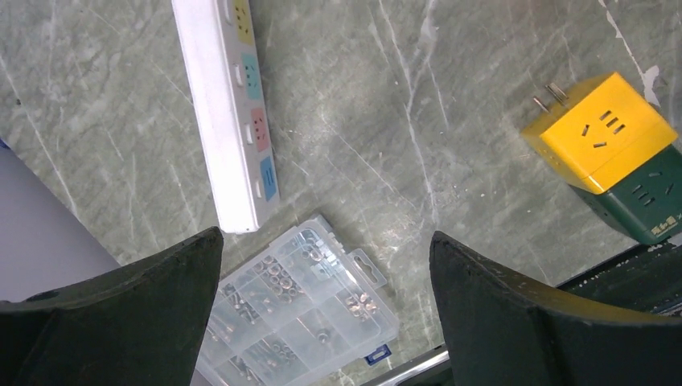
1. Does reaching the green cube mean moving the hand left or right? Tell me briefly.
Confirmed: right.
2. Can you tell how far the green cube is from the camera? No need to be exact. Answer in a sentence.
It's 24 cm away.
